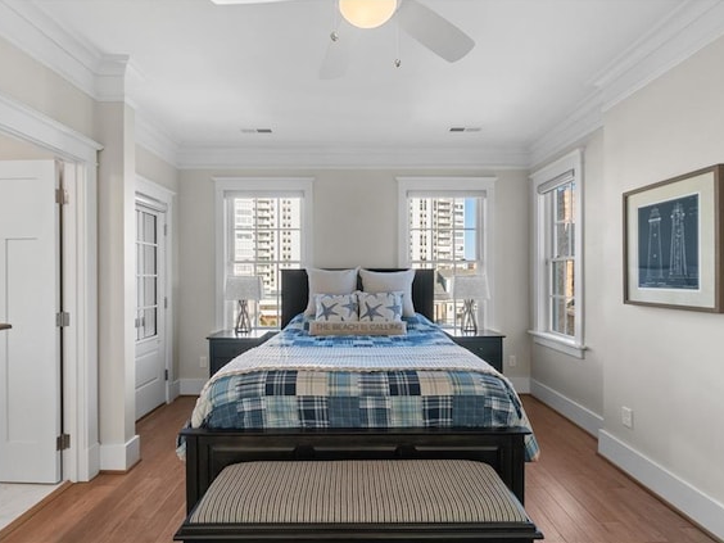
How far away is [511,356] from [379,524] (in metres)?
3.66

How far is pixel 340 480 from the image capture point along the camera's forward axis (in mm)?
1844

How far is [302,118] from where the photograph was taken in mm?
3969

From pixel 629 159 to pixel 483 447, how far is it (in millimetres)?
2078

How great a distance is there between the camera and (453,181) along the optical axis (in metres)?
4.94

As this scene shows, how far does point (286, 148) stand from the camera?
4.83m

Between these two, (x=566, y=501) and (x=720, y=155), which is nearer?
(x=720, y=155)

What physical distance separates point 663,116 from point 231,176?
12.6ft

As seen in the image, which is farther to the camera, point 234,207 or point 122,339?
point 234,207

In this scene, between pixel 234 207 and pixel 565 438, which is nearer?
pixel 565 438

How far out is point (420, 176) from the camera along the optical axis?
16.2ft

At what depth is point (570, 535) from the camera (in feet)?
7.56

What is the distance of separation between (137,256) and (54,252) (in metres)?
1.33

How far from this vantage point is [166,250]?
4.65 m

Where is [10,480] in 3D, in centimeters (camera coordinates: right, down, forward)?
(-215, 128, 284)

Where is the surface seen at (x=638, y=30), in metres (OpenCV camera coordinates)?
(1.53, -1.34, 2.58)

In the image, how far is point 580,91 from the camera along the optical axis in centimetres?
345

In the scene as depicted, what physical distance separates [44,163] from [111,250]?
0.64 meters

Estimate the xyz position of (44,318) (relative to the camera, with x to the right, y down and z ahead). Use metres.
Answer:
(-1.95, 0.29, 2.83)

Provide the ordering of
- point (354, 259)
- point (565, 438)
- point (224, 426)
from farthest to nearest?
point (354, 259) > point (565, 438) > point (224, 426)

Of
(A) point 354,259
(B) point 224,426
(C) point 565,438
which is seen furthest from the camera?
(A) point 354,259

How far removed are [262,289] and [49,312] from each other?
213 cm

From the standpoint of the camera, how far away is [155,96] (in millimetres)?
3513
